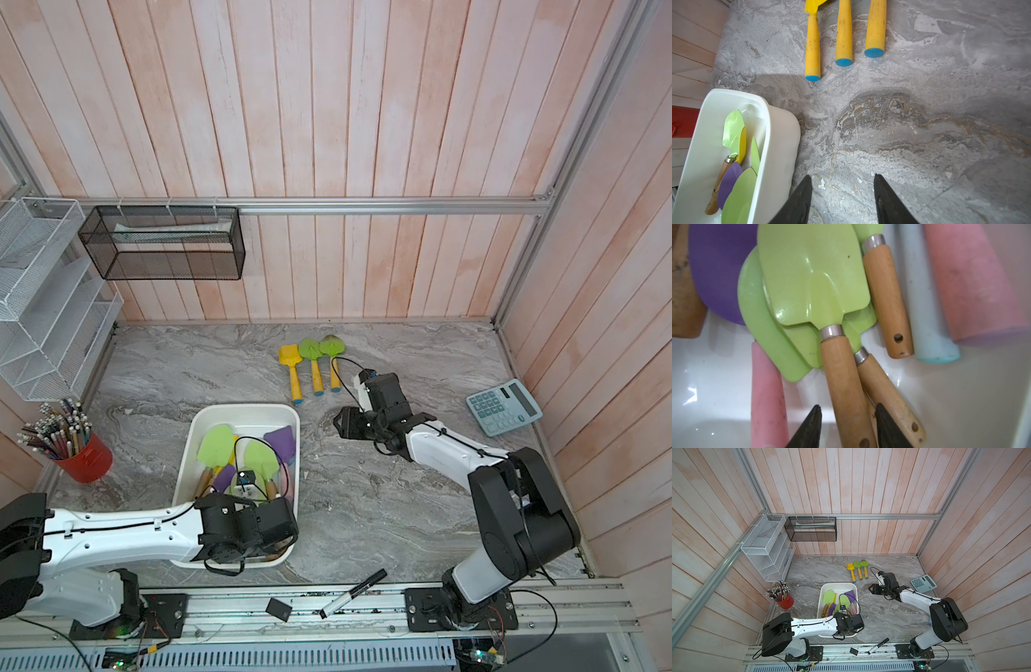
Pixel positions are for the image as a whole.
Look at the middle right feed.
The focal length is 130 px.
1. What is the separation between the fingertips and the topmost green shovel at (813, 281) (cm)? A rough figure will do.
9 centimeters
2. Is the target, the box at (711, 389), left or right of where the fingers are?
Left
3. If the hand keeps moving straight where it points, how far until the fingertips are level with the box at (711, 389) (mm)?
18 millimeters
